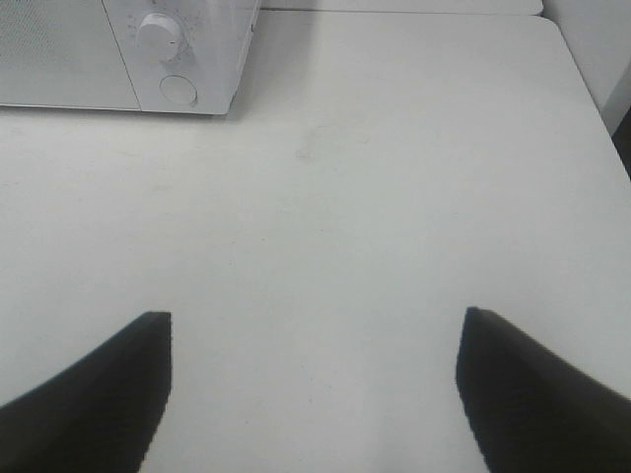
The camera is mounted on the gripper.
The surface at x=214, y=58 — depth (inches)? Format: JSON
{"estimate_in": 18.5}
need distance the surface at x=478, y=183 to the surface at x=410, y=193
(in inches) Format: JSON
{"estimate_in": 2.7}
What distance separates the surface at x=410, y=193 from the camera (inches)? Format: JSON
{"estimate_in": 18.5}
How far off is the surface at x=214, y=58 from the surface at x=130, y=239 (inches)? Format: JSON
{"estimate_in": 7.4}
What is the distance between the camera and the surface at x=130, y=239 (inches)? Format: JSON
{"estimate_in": 17.2}
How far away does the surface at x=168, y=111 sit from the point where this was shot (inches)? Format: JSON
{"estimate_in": 20.6}
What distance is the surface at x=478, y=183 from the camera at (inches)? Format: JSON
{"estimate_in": 18.8}
